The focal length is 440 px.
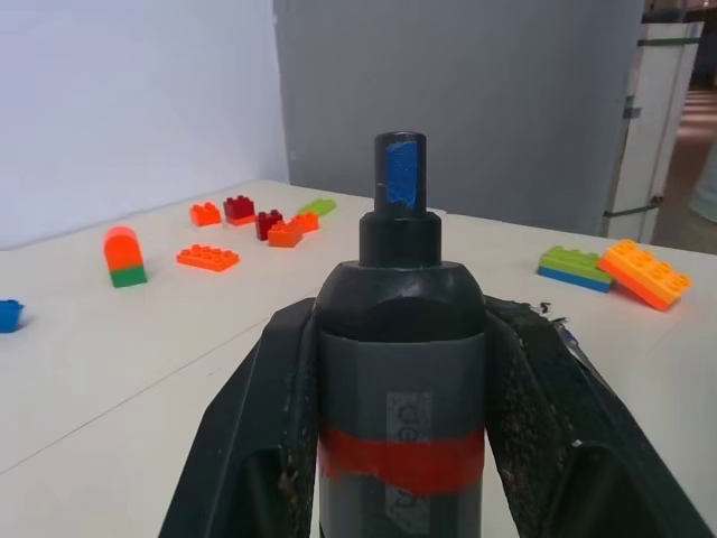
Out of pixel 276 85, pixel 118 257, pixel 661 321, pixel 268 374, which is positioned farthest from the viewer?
pixel 276 85

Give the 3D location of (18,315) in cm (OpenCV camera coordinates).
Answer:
(-32.8, 4.3, 42.1)

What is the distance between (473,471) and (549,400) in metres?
0.029

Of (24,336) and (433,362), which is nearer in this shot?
(433,362)

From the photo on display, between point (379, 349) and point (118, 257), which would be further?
point (118, 257)

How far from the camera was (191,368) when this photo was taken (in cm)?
35.5

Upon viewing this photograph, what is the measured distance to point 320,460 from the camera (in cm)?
8.8

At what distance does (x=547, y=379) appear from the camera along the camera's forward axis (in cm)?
6.6

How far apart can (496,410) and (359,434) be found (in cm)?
2.5

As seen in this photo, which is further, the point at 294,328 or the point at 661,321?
the point at 661,321

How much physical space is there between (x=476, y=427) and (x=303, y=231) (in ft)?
1.786

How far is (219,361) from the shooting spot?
360 mm

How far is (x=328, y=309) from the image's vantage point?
8.2cm

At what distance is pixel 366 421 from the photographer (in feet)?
0.258

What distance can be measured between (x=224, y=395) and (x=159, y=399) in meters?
0.294

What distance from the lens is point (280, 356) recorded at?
0.242 feet

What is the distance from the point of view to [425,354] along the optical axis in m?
0.076

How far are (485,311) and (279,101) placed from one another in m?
1.005

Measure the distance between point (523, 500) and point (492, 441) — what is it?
0.049 feet

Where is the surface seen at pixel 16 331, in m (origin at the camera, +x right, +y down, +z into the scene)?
(-0.325, 0.057, 0.415)

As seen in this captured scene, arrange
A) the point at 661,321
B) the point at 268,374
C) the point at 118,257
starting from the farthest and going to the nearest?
the point at 118,257
the point at 661,321
the point at 268,374

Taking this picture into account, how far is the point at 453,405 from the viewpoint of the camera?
0.256 feet

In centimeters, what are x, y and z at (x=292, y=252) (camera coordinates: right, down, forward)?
(-8.6, -2.2, 55.6)
